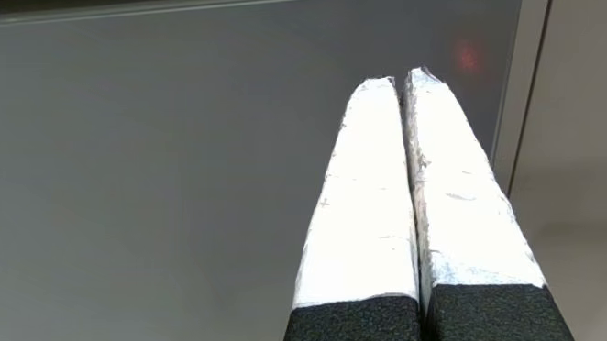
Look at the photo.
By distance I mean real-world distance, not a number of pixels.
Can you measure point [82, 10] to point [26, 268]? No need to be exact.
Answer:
Approximately 27 cm
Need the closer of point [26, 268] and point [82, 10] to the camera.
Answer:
Point [82, 10]
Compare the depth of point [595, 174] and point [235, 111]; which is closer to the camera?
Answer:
Point [235, 111]
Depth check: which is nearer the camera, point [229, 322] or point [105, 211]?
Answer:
Point [105, 211]
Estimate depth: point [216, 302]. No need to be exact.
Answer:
Approximately 55 cm
